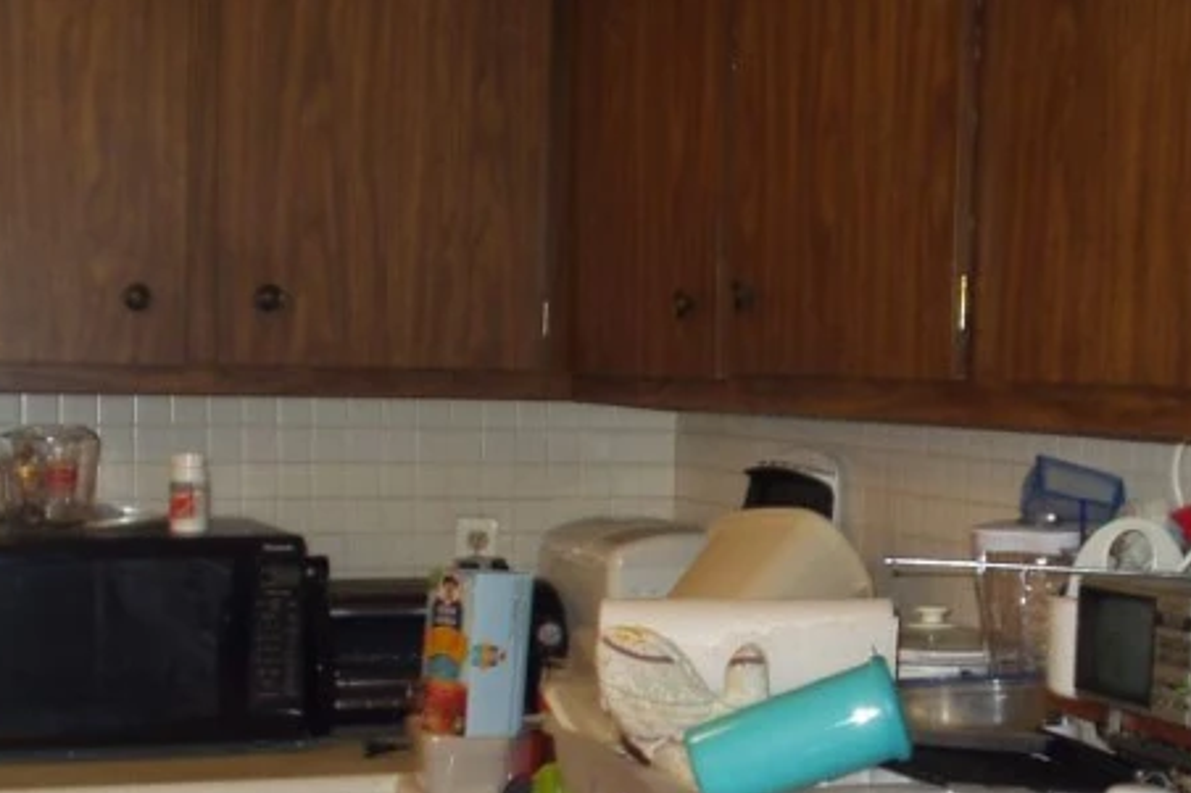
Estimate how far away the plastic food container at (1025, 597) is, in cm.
243.4
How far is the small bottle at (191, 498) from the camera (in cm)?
316.2
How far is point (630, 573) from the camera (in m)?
3.05
